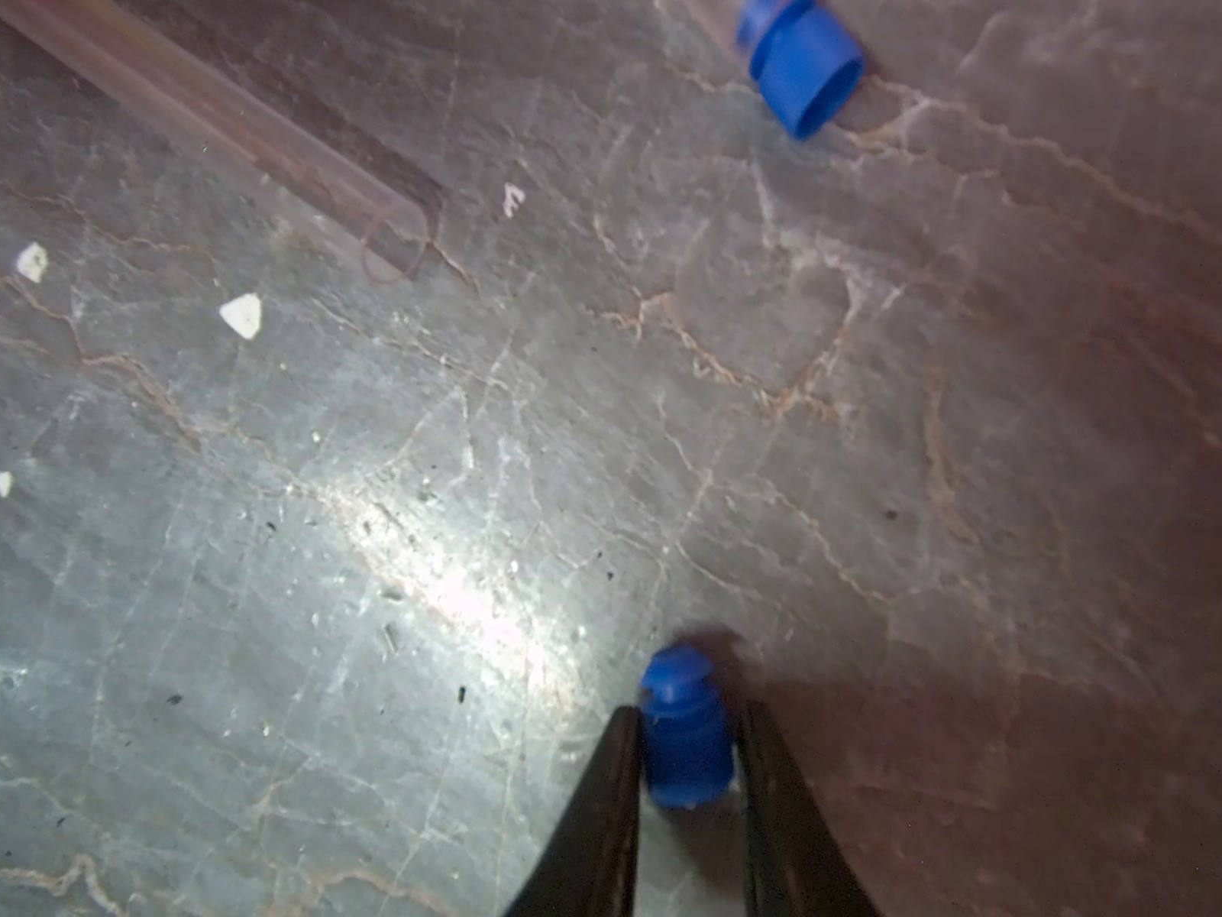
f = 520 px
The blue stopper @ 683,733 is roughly 15 millimeters across.
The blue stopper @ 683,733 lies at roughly 89 millimeters from the camera.
